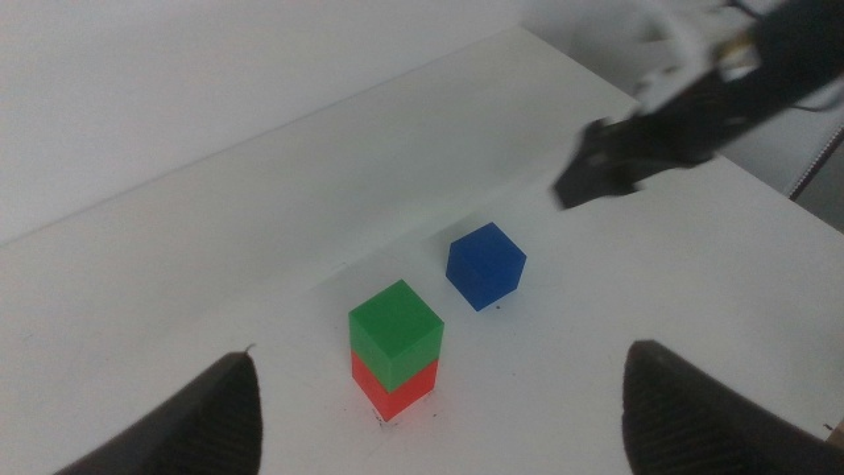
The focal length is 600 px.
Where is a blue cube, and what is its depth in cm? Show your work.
Position in the image: (488, 259)
Endpoints: (461, 237), (508, 292)
Apparent size = √((508 - 461)² + (292 - 237)²) = 72 px
Real size ≈ 6.8 cm
Distance = focal length × real size / apparent size = 600 × 6.8 / 72 = 56.7 cm
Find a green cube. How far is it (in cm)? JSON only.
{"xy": [397, 325], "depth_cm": 41.6}
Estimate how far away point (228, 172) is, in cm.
65.6
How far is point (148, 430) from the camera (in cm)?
8.6
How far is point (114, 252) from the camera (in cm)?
58.2
